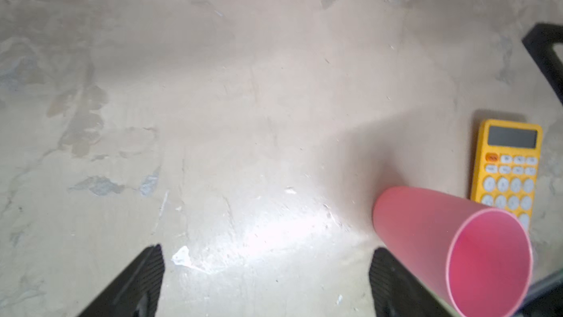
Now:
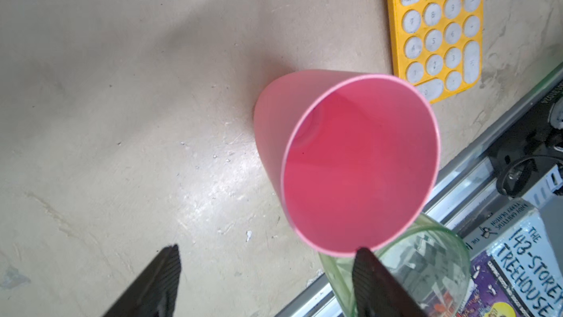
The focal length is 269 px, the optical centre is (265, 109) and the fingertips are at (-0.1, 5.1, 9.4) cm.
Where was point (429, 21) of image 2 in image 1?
[499, 188]
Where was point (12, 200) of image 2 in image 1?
[214, 198]
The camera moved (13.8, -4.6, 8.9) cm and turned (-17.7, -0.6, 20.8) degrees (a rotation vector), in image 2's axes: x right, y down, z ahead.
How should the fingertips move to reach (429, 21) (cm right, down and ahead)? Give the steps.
Same point in image 1: (499, 188)
Lens distortion: small
Without the rotation = (499, 188) rotated by (17.7, 0.6, -20.8) degrees = (503, 16)
Shift in x = 503 − 429 = 74 px
Pixels from centre = 503 − 265 = 238 px
Depth = (focal length × move right − pixels from centre × move ahead) / shift = (269 × 13.8 − 238 × 8.9) / 74 = (3712.2 − 2118.2) / 74 = 1594 / 74 = 21.5 cm
Right of the camera ≈ 13.2 cm
Down from the camera ≈ -6.6 cm
Offset = (right, down, depth) − fingertips = (13.2, -6.6, 21.5) − (-0.1, 5.1, 9.4) = (13.3, -11.7, 12.1) cm
Is that point where the fingertips would close? no
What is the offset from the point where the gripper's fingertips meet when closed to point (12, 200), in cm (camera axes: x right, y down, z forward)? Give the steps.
Same point in image 1: (214, 198)
Lens distortion: small
Without the rotation = (214, 198) rotated by (17.7, 0.6, -20.8) degrees = (238, 124)
Shift in x = 238 − 12 = 226 px
Pixels from centre = 238 − 265 = -27 px
Depth = (focal length × move right − pixels from centre × move ahead) / shift = (269 × 13.8 − (-27) × 8.9) / 226 = (3712.2 − (-240.3)) / 226 = 3952.5 / 226 = 17.5 cm
Right of the camera ≈ -16.5 cm
Down from the camera ≈ 5.6 cm
Offset = (right, down, depth) − fingertips = (-16.5, 5.6, 17.5) − (-0.1, 5.1, 9.4) = (-16.4, 0.5, 8.1) cm
Is that point where the fingertips would close? no
